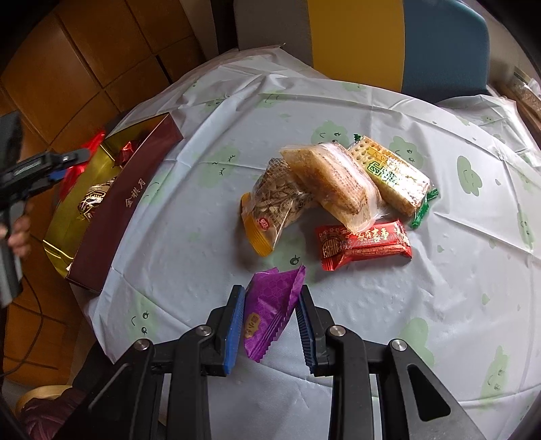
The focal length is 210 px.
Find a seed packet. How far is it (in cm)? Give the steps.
Position in the image: (277, 200)
Edge pixels: (246, 236), (293, 178)
Size in the image = sqrt((293 - 246)^2 + (236 - 178)^2) = 75 px
Real size: about 5.8 cm
Distance = focal length * real size / size in the image = 210 * 5.8 / 75 = 16.2 cm
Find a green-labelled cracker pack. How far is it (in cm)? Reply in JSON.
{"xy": [392, 173], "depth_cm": 16.1}
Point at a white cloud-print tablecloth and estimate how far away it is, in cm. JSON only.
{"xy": [406, 305], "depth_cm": 12.7}
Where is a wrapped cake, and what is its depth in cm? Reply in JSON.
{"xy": [335, 183], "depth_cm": 13.5}
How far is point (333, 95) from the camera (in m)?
0.260
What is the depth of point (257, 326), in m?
0.101
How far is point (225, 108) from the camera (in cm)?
29.6
